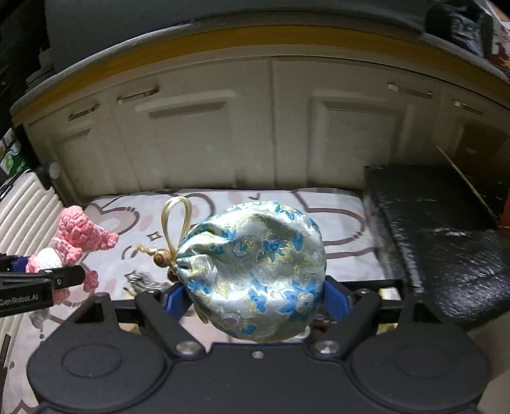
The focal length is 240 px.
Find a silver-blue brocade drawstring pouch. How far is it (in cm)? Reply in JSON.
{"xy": [250, 267], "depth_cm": 12.1}
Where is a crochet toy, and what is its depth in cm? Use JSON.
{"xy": [78, 236], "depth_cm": 16.6}
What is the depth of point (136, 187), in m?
0.57
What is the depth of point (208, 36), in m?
0.29
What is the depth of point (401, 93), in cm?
35.2
